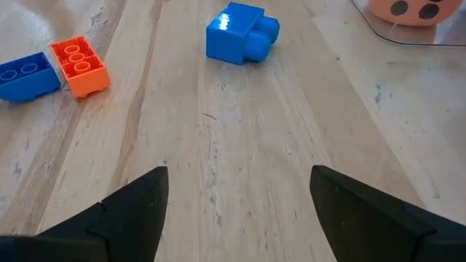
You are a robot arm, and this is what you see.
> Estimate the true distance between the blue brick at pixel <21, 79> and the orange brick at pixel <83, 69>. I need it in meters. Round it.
0.05 m.
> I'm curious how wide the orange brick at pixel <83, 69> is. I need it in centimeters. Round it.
3 cm.
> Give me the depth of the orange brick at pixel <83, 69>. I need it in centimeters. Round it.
25 cm.
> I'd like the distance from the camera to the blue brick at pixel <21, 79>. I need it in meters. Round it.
0.22 m.
